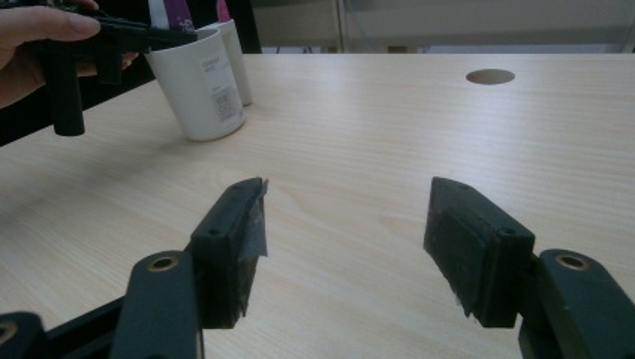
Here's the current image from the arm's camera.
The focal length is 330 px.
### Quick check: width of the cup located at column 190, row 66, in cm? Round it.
It measures about 7 centimeters.

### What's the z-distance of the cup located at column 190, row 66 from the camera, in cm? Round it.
30 centimeters or so.

